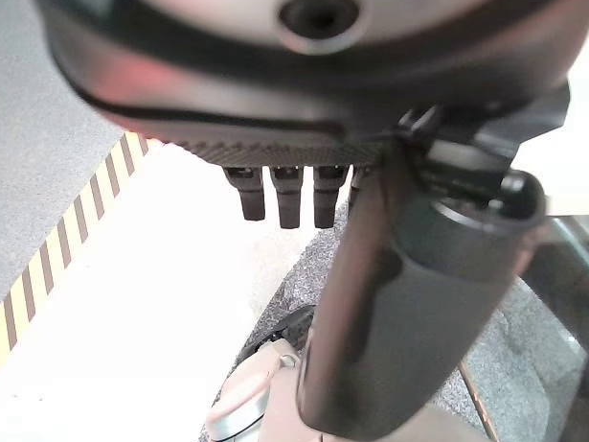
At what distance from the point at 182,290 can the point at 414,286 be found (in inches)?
25.90

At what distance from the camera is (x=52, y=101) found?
79.4 cm

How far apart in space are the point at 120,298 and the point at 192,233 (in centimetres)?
20.0

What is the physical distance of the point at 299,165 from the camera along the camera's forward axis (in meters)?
0.082

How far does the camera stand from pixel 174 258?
663mm

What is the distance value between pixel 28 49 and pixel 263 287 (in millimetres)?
934

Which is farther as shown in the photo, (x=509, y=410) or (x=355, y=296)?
(x=509, y=410)

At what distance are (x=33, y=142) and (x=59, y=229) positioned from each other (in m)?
0.249

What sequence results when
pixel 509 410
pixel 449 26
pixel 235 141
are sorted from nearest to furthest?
pixel 449 26 → pixel 235 141 → pixel 509 410

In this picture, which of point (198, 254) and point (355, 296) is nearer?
point (355, 296)

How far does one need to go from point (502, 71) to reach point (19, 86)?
43.94 inches

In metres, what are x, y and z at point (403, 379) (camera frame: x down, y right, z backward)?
(0.038, 0.027, -0.067)

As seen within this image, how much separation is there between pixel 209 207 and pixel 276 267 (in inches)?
8.56

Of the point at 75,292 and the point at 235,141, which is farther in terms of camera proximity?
the point at 75,292

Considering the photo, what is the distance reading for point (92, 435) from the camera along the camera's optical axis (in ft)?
1.793

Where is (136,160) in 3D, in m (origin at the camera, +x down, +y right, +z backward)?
(-0.145, -0.384, -0.742)

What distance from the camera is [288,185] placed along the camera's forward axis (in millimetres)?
139

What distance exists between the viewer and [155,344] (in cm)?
60.2

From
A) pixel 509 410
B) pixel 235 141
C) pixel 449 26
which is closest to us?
pixel 449 26

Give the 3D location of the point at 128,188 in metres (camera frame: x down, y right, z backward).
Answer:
(-0.075, -0.390, -0.716)

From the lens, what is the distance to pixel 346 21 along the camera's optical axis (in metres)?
0.041

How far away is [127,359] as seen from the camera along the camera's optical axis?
23.35 inches

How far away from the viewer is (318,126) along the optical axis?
0.052 meters
